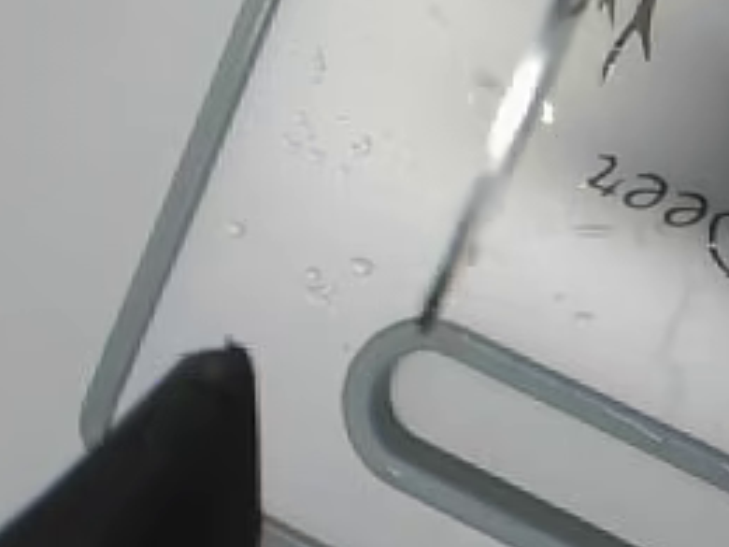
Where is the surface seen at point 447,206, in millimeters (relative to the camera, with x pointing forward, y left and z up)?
(313, -19, 15)

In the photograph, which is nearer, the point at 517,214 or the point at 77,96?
the point at 517,214

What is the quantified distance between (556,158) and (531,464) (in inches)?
2.80

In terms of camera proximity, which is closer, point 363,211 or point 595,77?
point 595,77

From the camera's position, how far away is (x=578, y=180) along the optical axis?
0.994ft

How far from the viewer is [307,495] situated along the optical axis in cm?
33.5

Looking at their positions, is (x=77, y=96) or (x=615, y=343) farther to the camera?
(x=77, y=96)

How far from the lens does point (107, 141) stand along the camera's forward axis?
1.103 ft

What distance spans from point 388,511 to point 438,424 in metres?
0.02

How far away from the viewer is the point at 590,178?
0.991 feet

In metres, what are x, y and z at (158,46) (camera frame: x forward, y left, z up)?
(0.328, 0.049, 0.054)

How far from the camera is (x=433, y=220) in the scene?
12.36 inches

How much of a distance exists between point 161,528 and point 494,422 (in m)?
0.23

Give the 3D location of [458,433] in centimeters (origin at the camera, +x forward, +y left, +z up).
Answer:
(32.5, -2.2, -3.7)

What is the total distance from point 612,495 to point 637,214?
0.07 m

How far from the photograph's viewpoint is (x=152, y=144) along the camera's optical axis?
333mm

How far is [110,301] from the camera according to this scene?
13.53 inches

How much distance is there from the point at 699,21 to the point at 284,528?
154mm

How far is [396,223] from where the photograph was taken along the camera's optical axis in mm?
317

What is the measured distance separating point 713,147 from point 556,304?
0.05 m

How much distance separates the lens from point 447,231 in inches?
12.35
